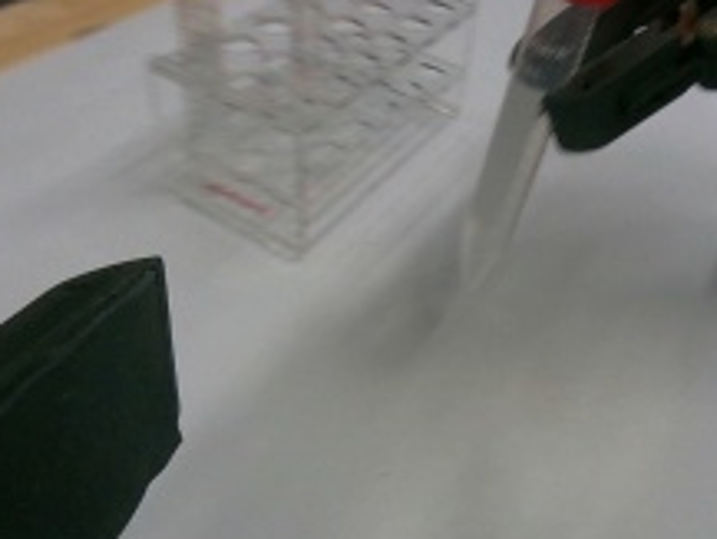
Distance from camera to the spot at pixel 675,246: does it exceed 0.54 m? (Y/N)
N
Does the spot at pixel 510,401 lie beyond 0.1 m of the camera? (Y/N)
Y
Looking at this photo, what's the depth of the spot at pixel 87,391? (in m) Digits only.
0.076
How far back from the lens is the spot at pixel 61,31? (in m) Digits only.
0.505
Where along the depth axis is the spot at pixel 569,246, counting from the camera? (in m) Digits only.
0.348
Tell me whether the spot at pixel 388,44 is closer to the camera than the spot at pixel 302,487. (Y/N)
N
